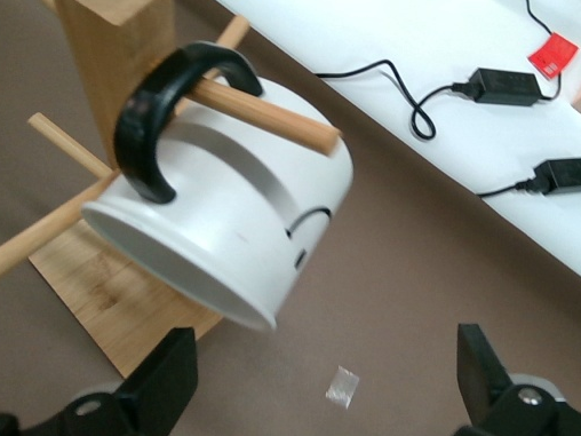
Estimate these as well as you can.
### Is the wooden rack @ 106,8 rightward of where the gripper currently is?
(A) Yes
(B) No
B

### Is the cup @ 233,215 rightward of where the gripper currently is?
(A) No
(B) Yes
A

